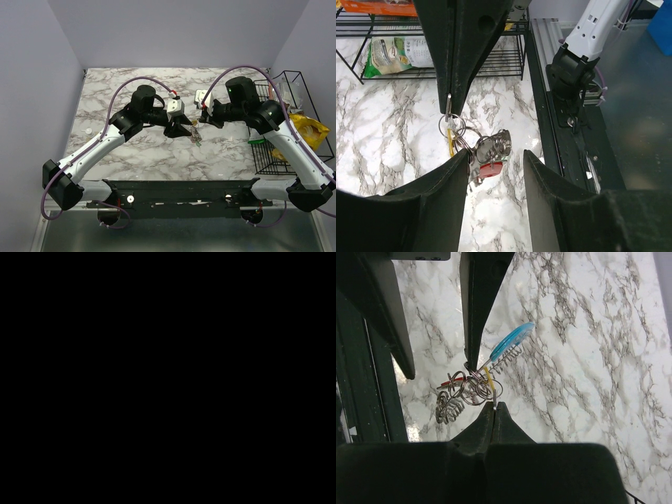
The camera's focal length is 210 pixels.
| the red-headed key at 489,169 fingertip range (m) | 0.03 |
